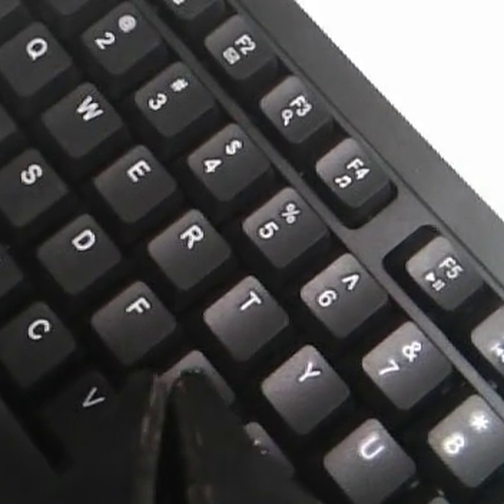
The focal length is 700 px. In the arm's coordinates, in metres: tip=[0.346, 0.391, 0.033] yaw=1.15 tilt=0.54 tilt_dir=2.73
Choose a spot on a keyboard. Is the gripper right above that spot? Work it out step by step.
Keyboard: pixel (32, 176)
Where the gripper would land: (162, 449)
Error right in the image ≈ -0.030 m
Error up in the image ≈ 0.058 m
Image right, in the arm's axes = (cos(yaw), sin(yaw)) = (cos(1.15), sin(1.15)) = (0.408, 0.913)
Image up, in the arm's axes = (-sin(yaw), cos(yaw)) = (-0.913, 0.408)
Move = error right * image right + error up * image up = -0.030 * (0.408, 0.913) + 0.058 * (-0.913, 0.408) = (-0.065, -0.004) m
Goal = tip + move = (0.346, 0.391) + (-0.065, -0.004) = (0.281, 0.387) m
Distance to move = sqrt((-0.065)^2 + (-0.004)^2) = 0.065 m
Lined up (within 0.02 m)? 0.065 >= 0.02, so no
